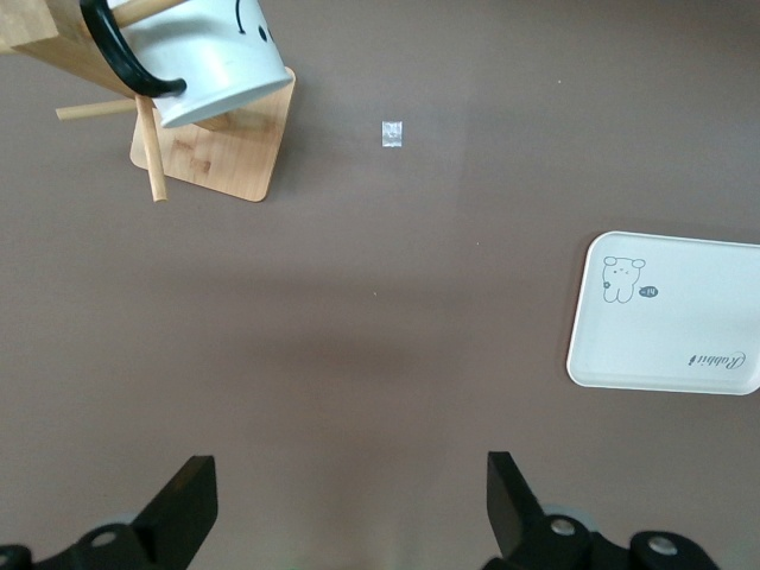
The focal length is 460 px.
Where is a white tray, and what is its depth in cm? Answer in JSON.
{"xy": [669, 314], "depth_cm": 64.1}
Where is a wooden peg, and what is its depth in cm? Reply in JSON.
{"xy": [146, 118], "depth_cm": 32.4}
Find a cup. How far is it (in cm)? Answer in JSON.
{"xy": [204, 58], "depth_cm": 27.4}
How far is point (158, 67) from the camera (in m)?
0.270
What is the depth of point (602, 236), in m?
0.607
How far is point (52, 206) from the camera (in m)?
0.547
